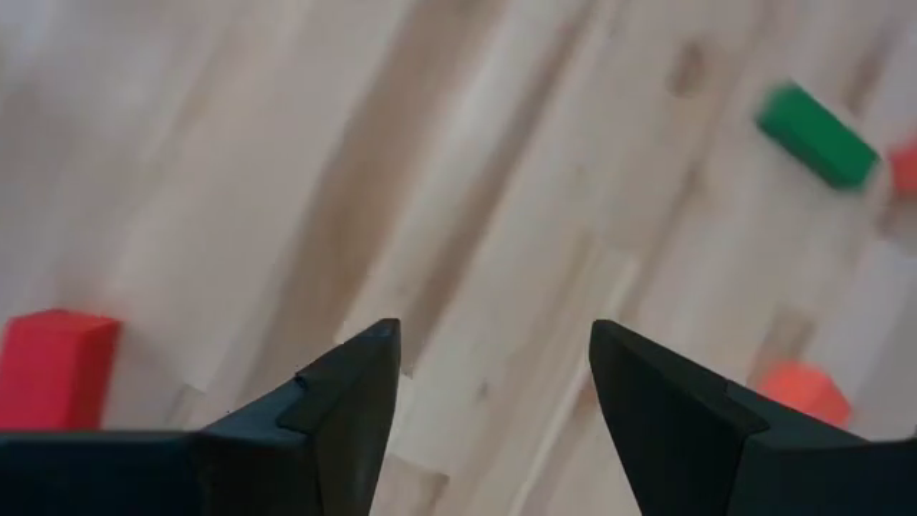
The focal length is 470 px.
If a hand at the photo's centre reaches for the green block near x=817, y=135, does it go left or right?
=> right
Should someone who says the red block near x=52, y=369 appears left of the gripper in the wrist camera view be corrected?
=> no
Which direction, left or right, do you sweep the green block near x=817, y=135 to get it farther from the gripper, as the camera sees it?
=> right
